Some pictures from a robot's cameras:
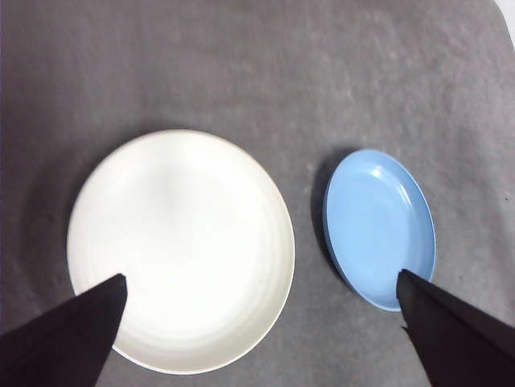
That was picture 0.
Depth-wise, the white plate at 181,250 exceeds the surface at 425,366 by 22.2 centimeters.
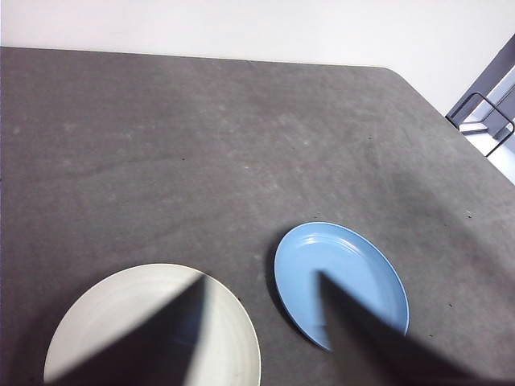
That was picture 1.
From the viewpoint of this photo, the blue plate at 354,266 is 54.8 centimeters away.
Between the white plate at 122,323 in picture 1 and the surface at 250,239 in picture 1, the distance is 19.7 centimeters.
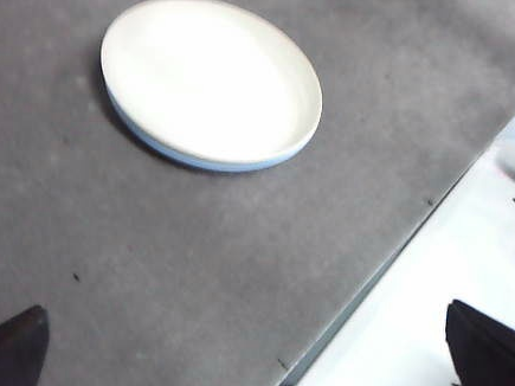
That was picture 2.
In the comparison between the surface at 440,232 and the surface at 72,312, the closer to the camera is the surface at 72,312.
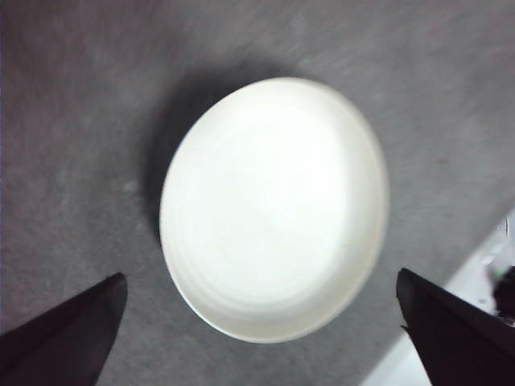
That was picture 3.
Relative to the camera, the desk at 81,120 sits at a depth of 25.3 centimeters.
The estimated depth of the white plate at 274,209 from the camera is 31.2 centimeters.
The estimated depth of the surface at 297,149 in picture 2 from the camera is 47.7 centimeters.
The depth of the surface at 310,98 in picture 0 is 47.3 centimeters.
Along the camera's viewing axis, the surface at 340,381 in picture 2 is 39.4 centimeters out.
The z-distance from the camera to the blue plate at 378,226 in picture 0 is 47.8 centimeters.
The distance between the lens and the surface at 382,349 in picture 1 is 7.5 centimeters.
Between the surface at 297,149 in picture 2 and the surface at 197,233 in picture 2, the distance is 12.0 centimeters.
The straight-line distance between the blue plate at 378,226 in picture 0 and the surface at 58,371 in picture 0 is 43.8 centimeters.
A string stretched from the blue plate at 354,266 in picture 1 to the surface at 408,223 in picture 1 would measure 19.0 centimeters.
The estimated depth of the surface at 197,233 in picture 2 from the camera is 42.7 centimeters.
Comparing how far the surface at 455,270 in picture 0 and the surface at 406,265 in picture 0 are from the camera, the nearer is the surface at 406,265 in picture 0.
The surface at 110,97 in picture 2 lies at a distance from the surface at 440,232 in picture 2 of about 31.5 centimeters.
